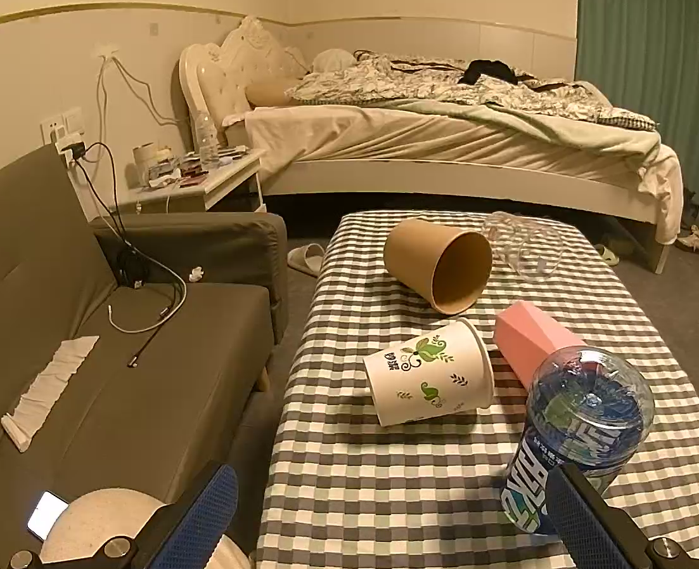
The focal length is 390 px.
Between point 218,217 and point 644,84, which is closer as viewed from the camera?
point 218,217

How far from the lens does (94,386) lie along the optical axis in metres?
0.620

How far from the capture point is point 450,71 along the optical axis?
1926 mm

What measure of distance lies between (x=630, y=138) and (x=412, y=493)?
64.33 inches

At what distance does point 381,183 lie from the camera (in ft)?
4.971

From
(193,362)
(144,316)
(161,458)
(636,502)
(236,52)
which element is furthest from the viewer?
(236,52)

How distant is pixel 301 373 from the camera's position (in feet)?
1.088

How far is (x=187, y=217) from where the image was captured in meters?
0.907

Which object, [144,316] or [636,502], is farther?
[144,316]

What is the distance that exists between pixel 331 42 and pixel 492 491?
3.060 m

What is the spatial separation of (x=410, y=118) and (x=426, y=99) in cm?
12.4

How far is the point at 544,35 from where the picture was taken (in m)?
2.221

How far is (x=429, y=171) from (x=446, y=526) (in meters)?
1.412

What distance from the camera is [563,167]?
134.8cm

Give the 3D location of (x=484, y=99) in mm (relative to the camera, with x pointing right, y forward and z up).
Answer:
(513, 1388, 770)

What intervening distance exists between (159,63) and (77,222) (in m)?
0.810

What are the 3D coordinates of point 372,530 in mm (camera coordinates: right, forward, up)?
(12, 206, -151)

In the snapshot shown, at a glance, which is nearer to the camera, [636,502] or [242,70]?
[636,502]

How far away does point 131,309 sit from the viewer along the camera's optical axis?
828 mm

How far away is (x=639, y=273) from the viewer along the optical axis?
1.461 m

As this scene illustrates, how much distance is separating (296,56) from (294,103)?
121.0 cm

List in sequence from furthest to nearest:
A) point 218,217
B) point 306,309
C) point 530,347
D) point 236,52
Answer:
point 236,52 > point 306,309 > point 218,217 > point 530,347

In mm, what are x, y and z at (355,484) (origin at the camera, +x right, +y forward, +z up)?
(2, 237, -133)
